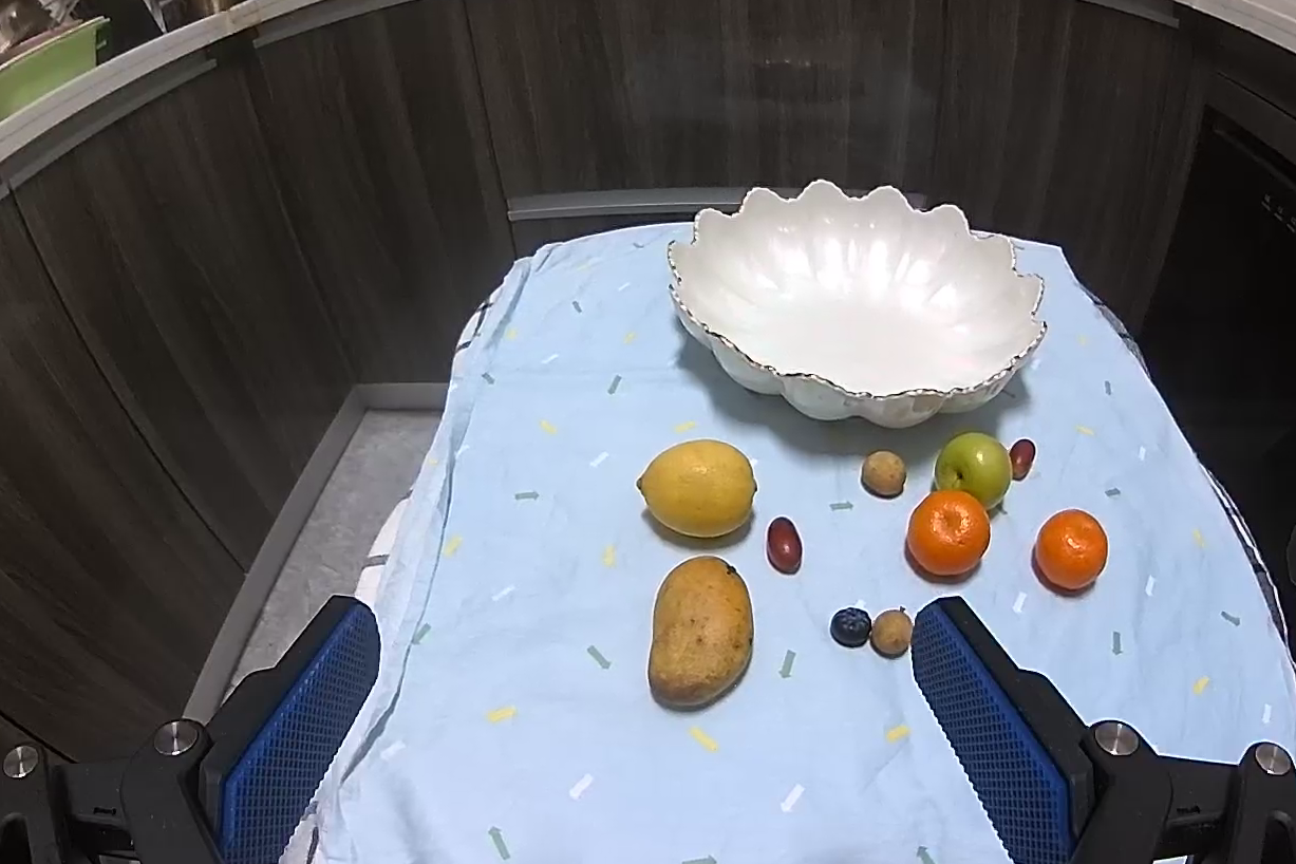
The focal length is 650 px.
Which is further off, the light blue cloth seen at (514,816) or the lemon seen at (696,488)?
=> The lemon is more distant.
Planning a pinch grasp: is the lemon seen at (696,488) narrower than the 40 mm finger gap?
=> no
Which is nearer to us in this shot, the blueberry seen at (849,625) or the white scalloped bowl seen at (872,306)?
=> Going with the blueberry.
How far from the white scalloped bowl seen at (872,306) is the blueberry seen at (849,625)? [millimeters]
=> I get 297 mm.
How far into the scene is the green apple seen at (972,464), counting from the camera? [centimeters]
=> Approximately 33.6 cm.
